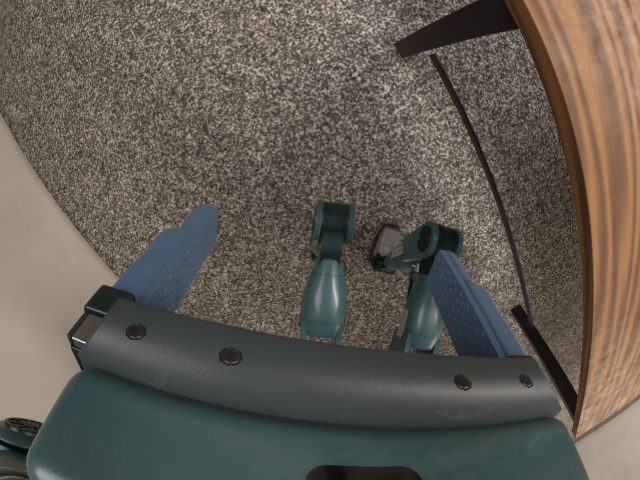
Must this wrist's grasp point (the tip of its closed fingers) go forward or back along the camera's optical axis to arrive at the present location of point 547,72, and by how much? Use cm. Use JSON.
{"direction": "forward", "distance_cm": 12.8}

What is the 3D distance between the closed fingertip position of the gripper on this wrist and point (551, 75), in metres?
0.372

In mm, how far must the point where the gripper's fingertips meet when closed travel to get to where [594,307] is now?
620

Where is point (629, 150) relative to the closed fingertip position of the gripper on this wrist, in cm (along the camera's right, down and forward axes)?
(46.8, -13.9, 14.5)

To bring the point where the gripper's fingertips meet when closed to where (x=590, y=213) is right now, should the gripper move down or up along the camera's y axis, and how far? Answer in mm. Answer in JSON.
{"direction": "up", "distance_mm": 43}

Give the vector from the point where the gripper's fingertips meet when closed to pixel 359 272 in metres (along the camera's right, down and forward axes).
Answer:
(0.165, 0.136, 1.181)

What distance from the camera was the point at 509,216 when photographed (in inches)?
46.99

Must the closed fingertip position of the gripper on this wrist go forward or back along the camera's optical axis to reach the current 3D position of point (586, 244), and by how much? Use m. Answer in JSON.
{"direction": "forward", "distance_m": 0.241}

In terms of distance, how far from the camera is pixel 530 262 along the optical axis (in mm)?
1303

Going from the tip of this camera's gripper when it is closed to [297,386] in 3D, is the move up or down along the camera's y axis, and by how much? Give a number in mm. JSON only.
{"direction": "down", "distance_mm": 24}

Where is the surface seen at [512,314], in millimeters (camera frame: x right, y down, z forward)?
(1040, 402, 1445)

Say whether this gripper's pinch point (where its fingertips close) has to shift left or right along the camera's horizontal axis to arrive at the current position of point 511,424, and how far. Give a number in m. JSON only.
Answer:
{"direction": "right", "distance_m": 0.037}

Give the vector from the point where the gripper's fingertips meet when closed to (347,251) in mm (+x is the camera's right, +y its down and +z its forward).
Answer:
(109, 44, 1133)

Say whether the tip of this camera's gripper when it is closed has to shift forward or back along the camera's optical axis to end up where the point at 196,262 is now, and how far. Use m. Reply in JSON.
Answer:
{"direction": "back", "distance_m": 0.029}

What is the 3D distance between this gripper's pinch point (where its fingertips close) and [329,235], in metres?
0.594

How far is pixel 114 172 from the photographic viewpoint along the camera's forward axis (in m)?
1.124

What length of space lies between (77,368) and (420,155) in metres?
1.609

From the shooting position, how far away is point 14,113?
950 mm

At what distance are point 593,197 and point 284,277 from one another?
1.180m

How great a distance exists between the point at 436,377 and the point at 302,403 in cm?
3.1
